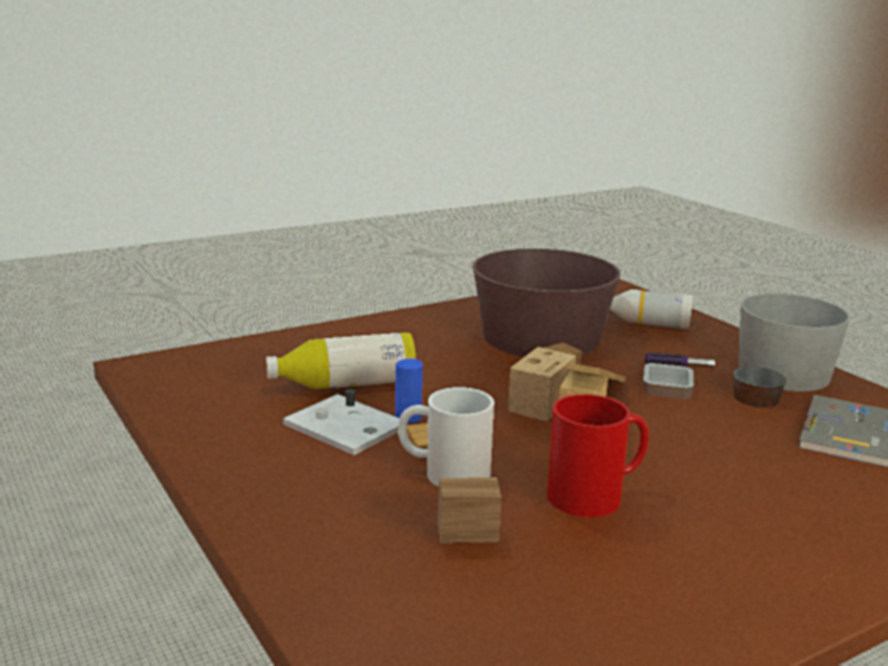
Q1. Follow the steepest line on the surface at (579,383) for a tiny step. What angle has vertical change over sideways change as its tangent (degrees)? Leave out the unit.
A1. 1

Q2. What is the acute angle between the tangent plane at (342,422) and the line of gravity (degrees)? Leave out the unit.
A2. 89

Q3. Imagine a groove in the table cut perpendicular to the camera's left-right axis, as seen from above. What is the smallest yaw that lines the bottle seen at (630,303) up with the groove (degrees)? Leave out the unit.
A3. 76

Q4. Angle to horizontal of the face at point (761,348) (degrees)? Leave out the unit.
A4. 84

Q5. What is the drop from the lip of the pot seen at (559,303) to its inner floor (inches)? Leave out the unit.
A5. 4.5

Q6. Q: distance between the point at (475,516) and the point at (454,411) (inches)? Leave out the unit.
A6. 7.1

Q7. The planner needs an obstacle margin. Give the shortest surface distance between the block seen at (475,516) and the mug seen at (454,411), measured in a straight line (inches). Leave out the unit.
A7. 2.7

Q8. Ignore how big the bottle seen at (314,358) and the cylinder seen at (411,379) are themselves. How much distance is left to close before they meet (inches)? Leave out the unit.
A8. 2.8

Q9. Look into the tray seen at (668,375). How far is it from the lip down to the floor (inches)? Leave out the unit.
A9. 0.4

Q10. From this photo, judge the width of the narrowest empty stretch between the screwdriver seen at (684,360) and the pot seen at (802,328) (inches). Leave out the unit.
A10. 1.5

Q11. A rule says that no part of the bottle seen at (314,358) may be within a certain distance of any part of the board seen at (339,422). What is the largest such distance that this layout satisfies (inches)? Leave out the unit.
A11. 0.8

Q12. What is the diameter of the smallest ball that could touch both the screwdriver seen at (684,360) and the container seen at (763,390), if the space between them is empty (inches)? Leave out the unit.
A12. 2.8

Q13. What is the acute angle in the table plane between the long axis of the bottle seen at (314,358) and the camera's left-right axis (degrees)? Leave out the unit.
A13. 15

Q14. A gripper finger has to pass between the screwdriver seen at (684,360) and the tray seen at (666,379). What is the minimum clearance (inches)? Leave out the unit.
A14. 1.1

